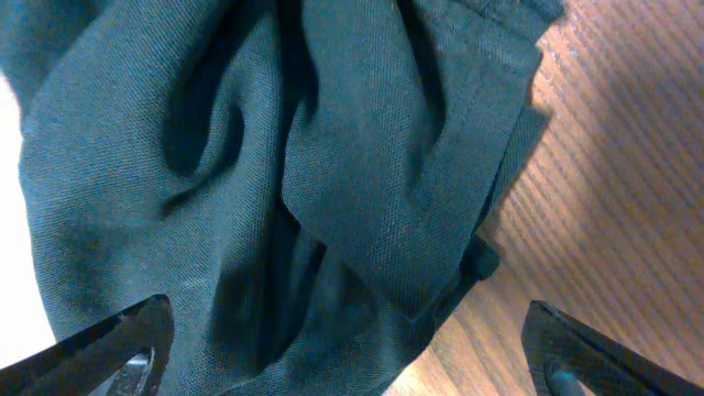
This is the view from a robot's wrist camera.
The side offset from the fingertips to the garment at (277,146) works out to 0.022 meters to the left.
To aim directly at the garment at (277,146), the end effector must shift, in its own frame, up.
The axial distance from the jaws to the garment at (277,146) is 0.035 meters.
